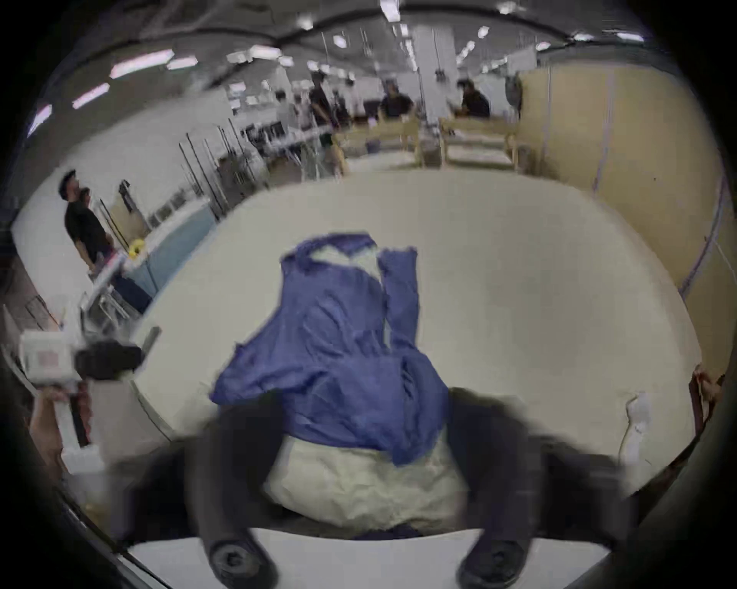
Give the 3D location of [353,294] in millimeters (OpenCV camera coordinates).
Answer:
(-30, -2, 431)

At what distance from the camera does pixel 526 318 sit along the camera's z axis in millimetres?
325

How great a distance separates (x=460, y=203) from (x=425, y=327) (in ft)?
1.578

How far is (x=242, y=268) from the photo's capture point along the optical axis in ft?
1.932

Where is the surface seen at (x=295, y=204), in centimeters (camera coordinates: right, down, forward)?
(-31.0, -38.2, 84.1)

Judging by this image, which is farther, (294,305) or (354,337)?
(294,305)

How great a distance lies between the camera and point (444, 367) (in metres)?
0.304

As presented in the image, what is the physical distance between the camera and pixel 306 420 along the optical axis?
27.7 cm

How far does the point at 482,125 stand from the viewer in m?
0.860

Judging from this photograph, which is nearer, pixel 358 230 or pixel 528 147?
pixel 358 230

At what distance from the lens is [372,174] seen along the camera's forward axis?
94.4 cm

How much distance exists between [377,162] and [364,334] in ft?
4.261

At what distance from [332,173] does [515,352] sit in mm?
2311

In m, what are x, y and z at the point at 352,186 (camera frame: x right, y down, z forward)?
(-0.072, -0.469, 0.866)

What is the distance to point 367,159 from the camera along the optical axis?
135.1cm

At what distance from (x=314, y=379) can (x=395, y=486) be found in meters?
0.201

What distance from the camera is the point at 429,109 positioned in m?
4.426

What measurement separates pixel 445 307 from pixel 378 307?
4.81 inches

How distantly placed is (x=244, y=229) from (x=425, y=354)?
856mm

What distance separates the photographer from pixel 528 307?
0.337 metres

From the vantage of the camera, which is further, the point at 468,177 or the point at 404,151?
the point at 404,151

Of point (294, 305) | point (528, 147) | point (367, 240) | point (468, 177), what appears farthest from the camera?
point (528, 147)

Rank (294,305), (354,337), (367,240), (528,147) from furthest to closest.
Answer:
(528,147) → (367,240) → (294,305) → (354,337)
